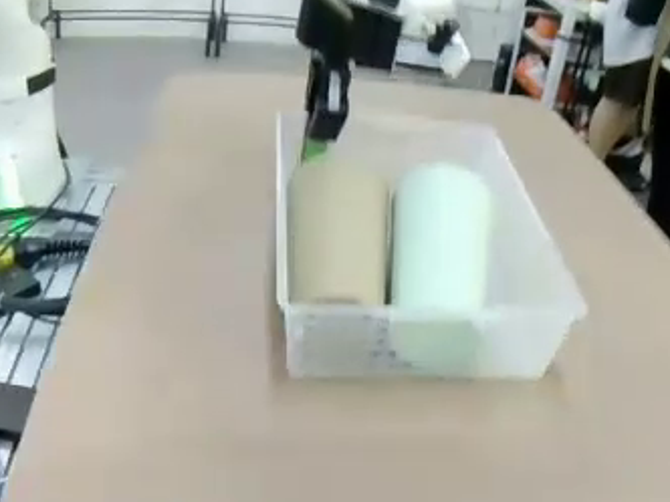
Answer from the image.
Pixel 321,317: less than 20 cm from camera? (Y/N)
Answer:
N
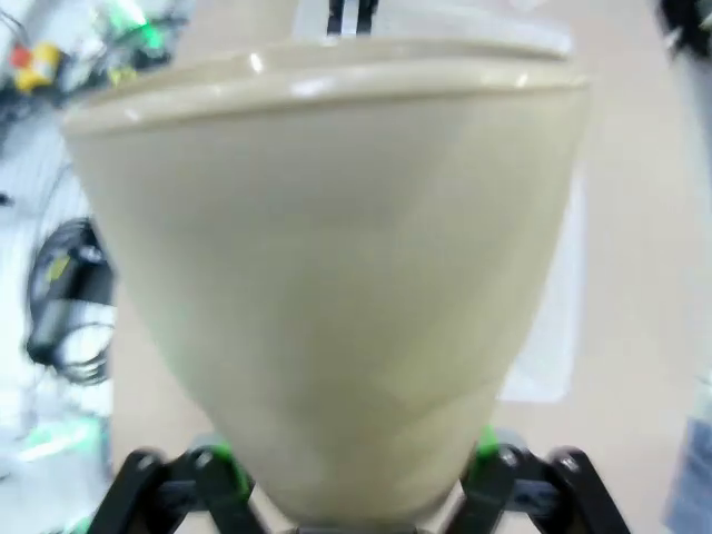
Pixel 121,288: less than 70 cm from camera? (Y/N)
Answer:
Y
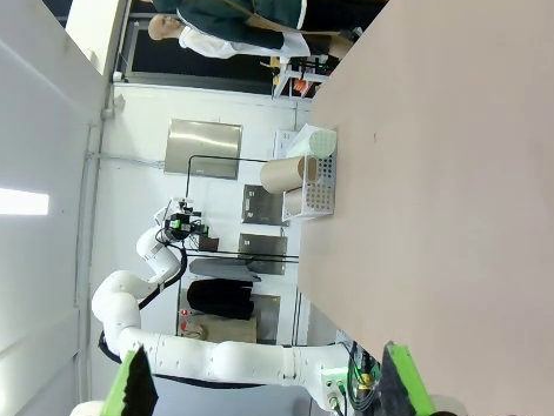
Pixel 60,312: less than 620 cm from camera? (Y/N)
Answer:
Y
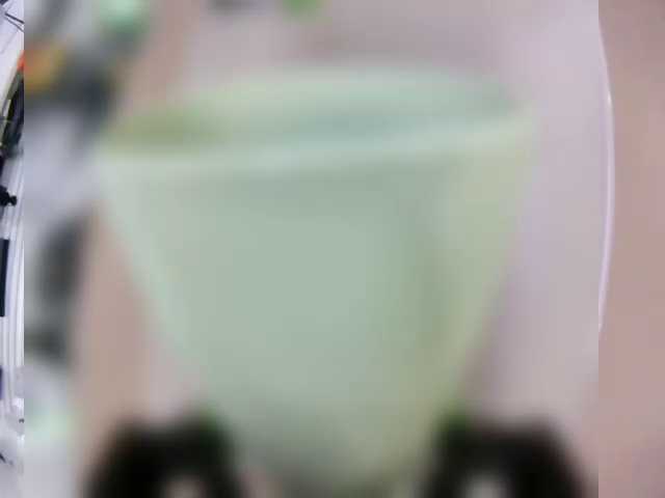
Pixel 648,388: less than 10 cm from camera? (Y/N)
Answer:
N
